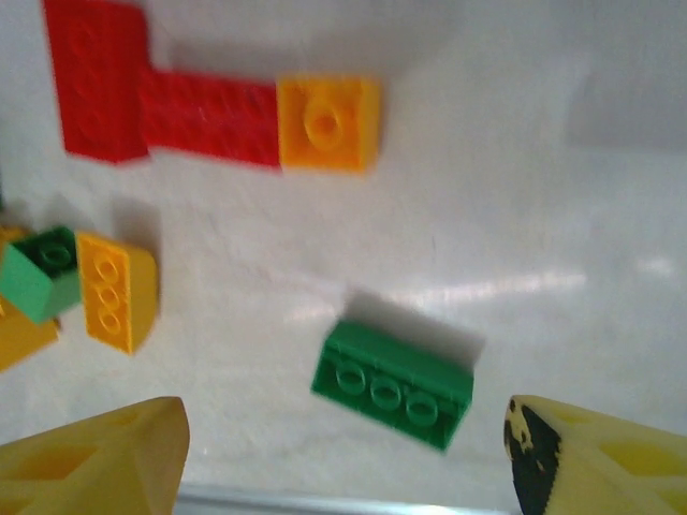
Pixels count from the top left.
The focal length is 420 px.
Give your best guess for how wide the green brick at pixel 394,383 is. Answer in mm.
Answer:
It's about 35mm across.
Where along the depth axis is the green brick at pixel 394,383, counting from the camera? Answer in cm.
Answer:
Around 17.6cm.
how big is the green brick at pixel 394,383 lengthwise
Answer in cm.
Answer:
I'd say 6.3cm.
